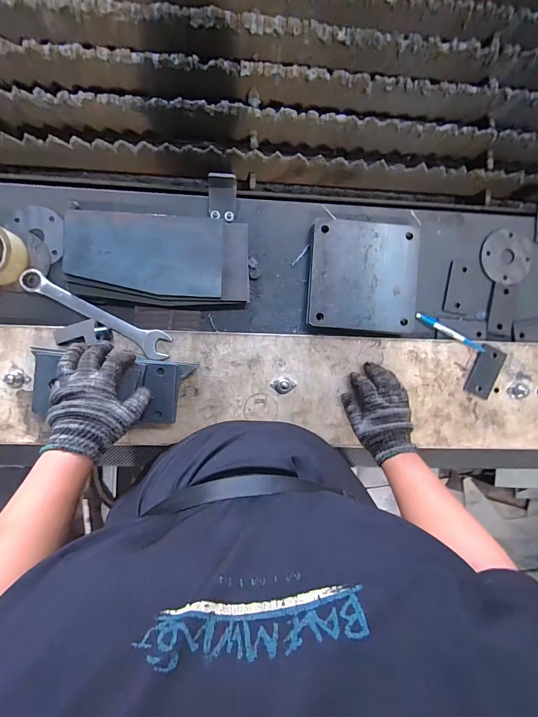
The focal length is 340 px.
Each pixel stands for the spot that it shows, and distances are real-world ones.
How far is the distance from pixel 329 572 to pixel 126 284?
0.539 m

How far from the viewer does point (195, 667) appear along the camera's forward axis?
171 mm

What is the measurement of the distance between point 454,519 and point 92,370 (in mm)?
541

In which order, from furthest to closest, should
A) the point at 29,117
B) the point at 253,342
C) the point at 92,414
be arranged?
the point at 29,117
the point at 253,342
the point at 92,414

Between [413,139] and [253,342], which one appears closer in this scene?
[253,342]

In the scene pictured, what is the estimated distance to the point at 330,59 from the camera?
709mm

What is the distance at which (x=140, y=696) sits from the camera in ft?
0.527

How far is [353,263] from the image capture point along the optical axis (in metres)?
0.641

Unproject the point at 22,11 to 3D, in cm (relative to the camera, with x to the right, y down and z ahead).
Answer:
(-45.3, -63.8, 64.4)

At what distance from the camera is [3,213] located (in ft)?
2.034

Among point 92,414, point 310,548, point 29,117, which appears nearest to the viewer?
point 310,548

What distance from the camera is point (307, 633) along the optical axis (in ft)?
0.613

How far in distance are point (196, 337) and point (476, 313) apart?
55.5 centimetres

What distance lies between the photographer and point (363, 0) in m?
0.695

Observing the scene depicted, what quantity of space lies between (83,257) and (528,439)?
2.981ft

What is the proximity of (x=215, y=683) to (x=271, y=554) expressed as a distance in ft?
0.252

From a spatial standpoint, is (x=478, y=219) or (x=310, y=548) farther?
(x=478, y=219)

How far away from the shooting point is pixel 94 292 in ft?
1.984

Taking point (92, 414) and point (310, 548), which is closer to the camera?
point (310, 548)

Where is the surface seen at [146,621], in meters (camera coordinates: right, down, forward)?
(-0.070, 0.150, 0.191)

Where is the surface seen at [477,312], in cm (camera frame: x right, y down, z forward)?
(41.9, -9.2, 69.4)

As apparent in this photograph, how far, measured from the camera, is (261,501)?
0.952ft

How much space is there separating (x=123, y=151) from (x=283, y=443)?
628 mm
